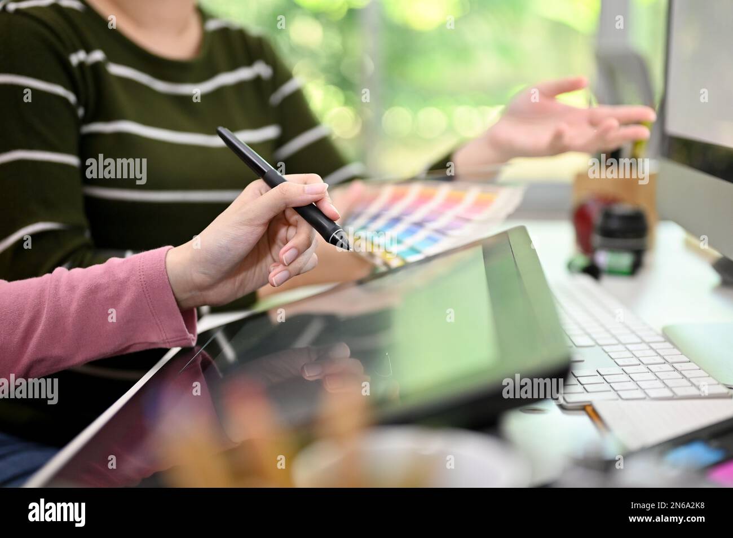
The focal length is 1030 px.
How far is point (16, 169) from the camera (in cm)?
90.0
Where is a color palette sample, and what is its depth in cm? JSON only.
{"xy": [425, 217], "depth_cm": 96.2}
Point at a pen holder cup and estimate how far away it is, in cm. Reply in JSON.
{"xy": [620, 187], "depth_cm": 141.2}
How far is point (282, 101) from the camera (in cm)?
124.9
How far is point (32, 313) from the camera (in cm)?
78.8
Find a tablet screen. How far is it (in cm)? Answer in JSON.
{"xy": [341, 352], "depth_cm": 78.2}
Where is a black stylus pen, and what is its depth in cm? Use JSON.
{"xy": [276, 180], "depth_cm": 77.3}
